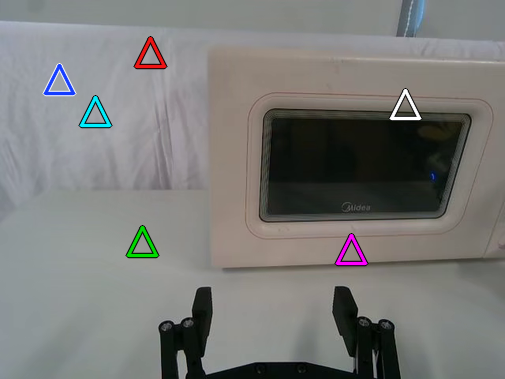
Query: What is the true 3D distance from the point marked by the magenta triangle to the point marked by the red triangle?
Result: about 0.511 meters
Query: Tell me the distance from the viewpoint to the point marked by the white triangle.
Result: about 0.314 meters
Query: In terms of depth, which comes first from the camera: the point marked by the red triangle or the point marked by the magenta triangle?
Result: the point marked by the magenta triangle
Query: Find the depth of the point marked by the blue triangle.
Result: about 0.592 meters
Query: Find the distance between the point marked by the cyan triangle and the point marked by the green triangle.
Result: about 0.321 meters
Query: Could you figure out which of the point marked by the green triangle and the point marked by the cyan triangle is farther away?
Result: the point marked by the cyan triangle
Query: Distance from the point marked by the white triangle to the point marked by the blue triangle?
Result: about 0.608 meters
